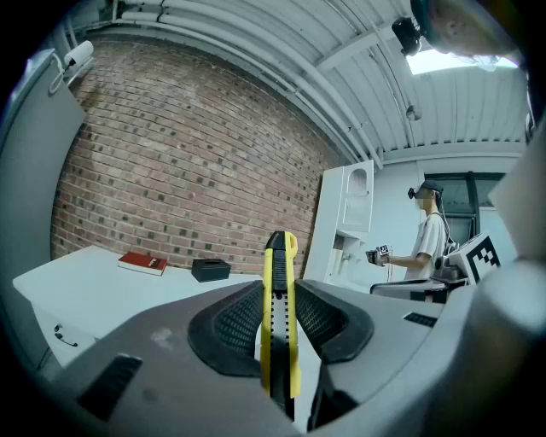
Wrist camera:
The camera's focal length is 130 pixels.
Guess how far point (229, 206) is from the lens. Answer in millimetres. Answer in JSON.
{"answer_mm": 855}

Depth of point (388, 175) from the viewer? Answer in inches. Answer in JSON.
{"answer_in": 63.2}

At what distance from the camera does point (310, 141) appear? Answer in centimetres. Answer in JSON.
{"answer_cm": 128.2}

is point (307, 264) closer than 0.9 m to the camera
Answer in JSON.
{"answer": false}

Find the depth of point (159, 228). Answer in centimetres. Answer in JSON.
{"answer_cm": 61.2}

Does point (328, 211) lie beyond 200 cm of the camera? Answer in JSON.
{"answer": false}

